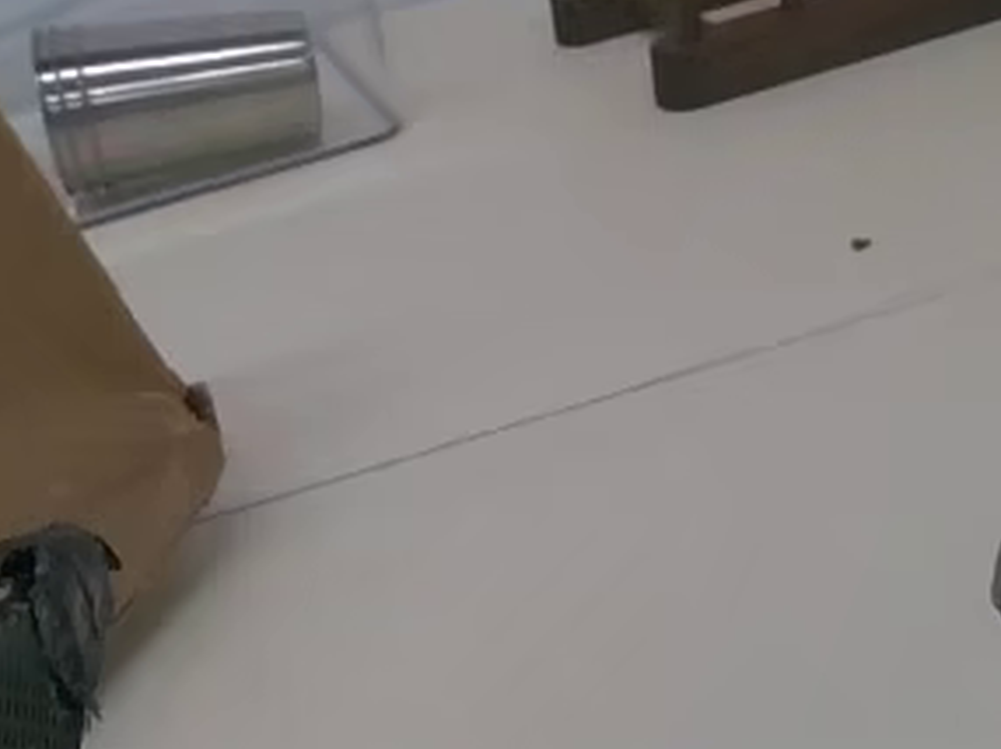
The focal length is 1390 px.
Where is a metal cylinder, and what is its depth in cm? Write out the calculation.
Location: (166, 110)
Edge pixels: (47, 123), (315, 96)
Apparent size = sqrt((315 - 47)^2 + (123 - 96)^2) = 269 px
Real size ≈ 8.9 cm
Distance = focal length * real size / apparent size = 1390 * 8.9 / 269 = 46.0 cm
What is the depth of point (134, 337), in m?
0.264
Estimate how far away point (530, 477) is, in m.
0.283
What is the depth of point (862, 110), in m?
0.414
